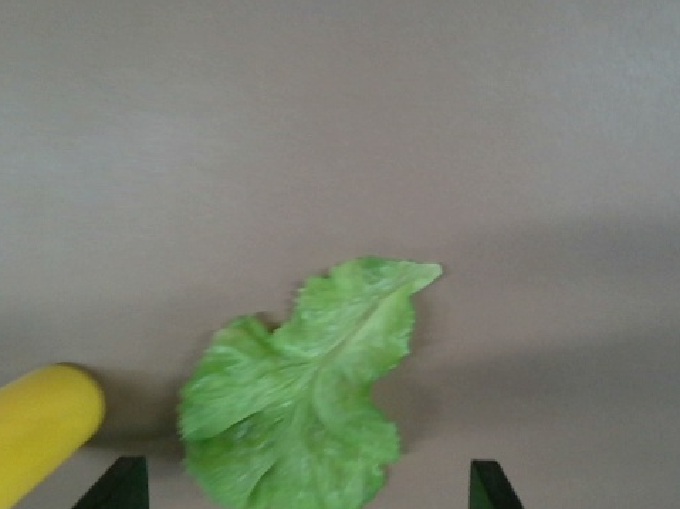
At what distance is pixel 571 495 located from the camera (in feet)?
0.964

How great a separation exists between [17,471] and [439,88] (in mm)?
256

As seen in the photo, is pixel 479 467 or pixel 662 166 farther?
pixel 662 166

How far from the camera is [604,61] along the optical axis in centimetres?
26.7

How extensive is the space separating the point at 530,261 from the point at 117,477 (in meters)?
0.217

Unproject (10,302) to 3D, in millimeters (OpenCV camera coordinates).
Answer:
(-176, 26, 295)

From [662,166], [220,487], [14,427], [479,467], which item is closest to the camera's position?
[479,467]

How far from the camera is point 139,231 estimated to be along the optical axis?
11.31 inches

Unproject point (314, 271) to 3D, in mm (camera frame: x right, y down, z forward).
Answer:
(-13, 9, 286)

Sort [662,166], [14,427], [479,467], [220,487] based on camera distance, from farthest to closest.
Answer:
[220,487] > [662,166] > [14,427] > [479,467]

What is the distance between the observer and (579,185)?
0.901ft

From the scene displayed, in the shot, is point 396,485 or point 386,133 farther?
point 396,485

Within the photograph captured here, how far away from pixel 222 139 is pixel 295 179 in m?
0.042

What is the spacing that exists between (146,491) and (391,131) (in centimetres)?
19.5

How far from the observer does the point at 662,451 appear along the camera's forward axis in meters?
0.289

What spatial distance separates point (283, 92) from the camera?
27.6 cm

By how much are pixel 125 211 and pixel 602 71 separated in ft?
0.818

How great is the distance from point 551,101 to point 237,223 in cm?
16.8

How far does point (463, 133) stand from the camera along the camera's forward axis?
0.899ft

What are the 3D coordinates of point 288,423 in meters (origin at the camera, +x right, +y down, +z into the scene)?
(-0.027, 0.090, 0.289)

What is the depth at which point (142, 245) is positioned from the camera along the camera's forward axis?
28.8 centimetres

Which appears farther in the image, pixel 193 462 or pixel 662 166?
pixel 193 462

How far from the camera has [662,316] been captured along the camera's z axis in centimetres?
28.0
